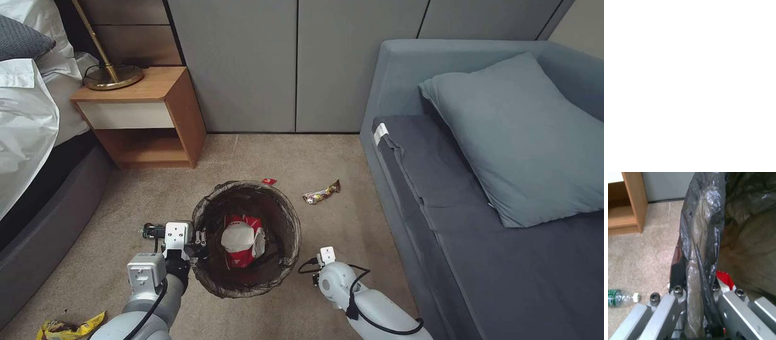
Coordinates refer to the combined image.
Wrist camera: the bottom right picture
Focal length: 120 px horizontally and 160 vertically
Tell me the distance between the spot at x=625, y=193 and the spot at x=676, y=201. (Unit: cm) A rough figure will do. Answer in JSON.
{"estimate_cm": 45}
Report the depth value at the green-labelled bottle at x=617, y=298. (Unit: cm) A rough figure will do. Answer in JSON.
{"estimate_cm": 55}
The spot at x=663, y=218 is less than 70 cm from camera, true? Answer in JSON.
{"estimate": false}
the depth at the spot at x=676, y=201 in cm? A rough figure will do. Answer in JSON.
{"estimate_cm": 111}
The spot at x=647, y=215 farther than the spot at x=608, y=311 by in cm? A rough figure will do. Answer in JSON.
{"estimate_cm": 43}
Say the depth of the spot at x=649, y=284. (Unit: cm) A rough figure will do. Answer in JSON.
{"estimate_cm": 64}
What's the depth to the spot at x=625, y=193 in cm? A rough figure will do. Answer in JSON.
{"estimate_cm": 99}
